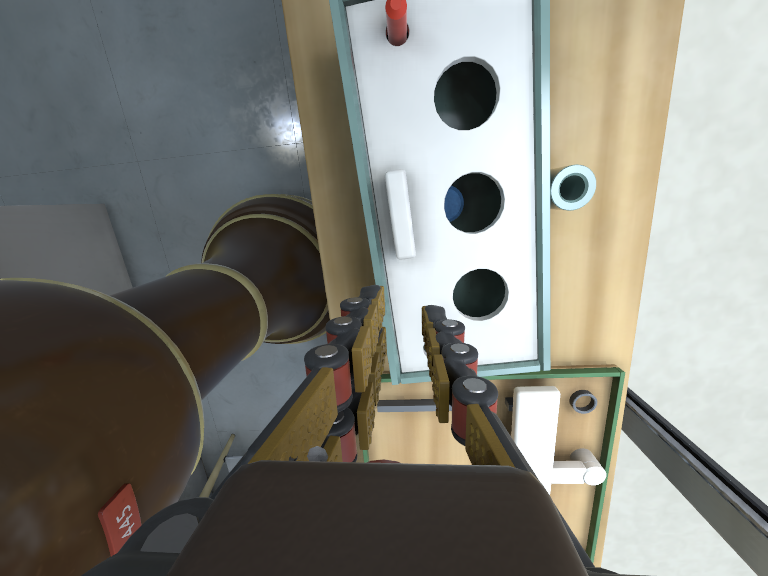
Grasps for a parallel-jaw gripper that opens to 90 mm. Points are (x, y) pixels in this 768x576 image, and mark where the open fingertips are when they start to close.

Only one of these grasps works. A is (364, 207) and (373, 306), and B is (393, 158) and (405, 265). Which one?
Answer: B

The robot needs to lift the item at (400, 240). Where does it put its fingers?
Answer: [[376, 218], [426, 210]]

